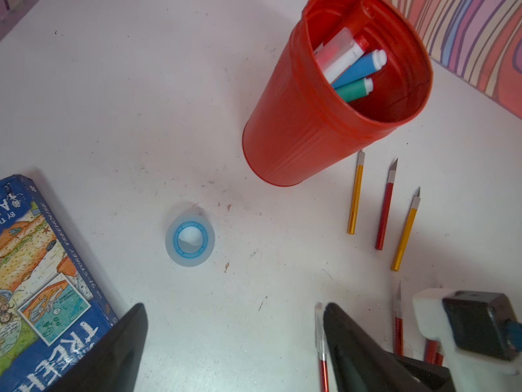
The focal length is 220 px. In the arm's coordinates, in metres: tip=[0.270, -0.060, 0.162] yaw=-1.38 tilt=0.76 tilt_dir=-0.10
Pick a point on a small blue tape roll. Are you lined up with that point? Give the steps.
Small blue tape roll: at (190, 239)
Going straight down, the gripper lands at: (197, 279)
Error right in the image ~ -0.011 m
Error up in the image ~ 0.040 m
Image right, in the arm's axes = (cos(yaw), sin(yaw)) = (cos(-1.38), sin(-1.38)) = (0.190, -0.982)
Image up, in the arm's axes = (-sin(yaw), cos(yaw)) = (0.982, 0.190)
Move = error right * image right + error up * image up = -0.011 * (0.190, -0.982) + 0.040 * (0.982, 0.190) = (0.037, 0.018) m
New position = tip + move = (0.270, -0.060) + (0.037, 0.018) = (0.307, -0.042) m
Length of the move = sqrt(0.037**2 + 0.018**2) = 0.041 m
Lined up (within 0.02 m)? 0.041 >= 0.02, so no
